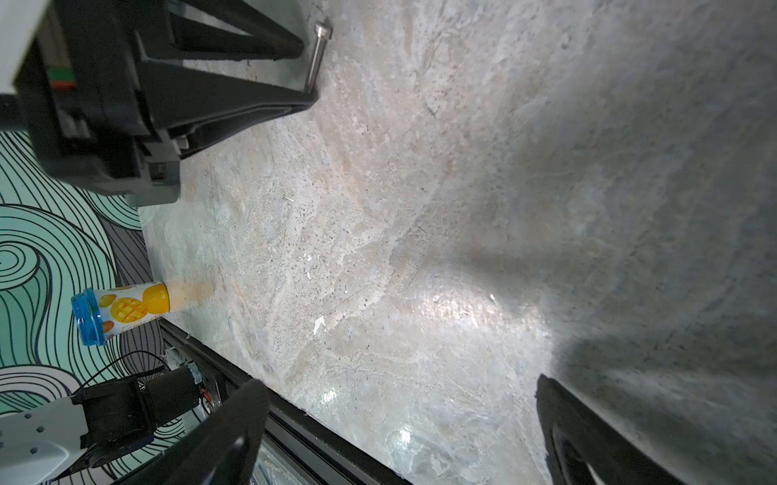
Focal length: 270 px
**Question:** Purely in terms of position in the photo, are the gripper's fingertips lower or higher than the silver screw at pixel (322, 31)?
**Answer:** lower

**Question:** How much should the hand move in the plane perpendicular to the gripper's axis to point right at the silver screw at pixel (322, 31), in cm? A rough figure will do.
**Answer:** 4 centimetres left, 12 centimetres up

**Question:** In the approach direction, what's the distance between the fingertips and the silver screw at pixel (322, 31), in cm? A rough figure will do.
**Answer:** 11 centimetres

